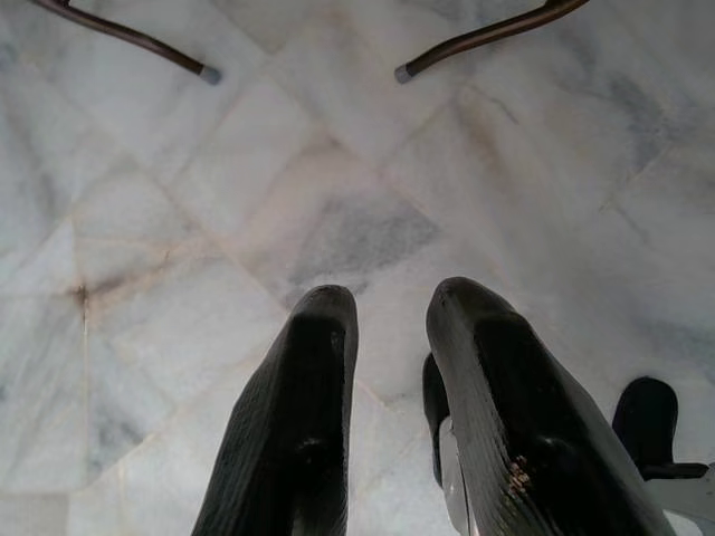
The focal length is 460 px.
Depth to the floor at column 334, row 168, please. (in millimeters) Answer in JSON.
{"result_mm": 725}
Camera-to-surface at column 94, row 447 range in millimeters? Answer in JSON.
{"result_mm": 719}
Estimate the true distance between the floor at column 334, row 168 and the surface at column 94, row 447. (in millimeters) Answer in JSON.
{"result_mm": 587}
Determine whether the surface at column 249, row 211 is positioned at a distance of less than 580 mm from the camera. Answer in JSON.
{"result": false}
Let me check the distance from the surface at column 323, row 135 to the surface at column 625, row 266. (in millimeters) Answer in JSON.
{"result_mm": 496}
